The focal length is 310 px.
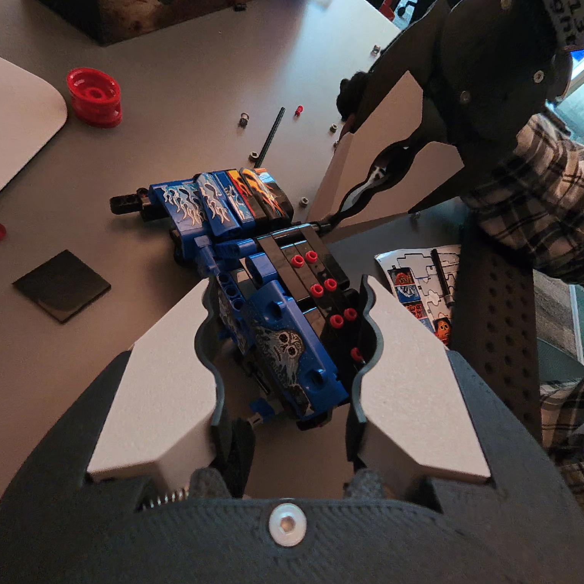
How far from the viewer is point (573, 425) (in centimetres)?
28.6

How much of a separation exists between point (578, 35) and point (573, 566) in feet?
0.69

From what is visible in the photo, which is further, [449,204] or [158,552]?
[449,204]

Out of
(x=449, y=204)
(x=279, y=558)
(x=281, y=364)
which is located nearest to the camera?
(x=279, y=558)

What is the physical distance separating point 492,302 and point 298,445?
0.24m

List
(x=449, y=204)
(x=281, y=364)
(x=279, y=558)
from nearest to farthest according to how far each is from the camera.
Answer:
(x=279, y=558), (x=281, y=364), (x=449, y=204)

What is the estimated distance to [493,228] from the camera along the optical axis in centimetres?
33.8

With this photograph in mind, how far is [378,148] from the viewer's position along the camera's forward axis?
178 mm

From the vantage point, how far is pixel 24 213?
0.596 feet

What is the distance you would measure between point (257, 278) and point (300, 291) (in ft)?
0.07

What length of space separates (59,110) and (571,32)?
0.29m

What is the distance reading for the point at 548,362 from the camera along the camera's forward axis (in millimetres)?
473

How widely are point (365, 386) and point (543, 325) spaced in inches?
83.61

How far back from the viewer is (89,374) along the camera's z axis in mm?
160

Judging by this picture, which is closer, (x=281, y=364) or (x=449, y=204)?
(x=281, y=364)

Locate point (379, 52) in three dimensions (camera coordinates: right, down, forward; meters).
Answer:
(0.126, -0.342, 0.469)

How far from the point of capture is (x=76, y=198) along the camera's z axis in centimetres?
19.8

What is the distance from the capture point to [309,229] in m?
0.15

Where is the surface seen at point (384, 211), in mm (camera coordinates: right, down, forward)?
(56, -47, 189)

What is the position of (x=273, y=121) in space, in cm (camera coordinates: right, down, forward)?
(-1.7, -16.3, 30.9)

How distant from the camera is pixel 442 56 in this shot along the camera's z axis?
6.52 inches

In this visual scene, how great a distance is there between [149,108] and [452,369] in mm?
284
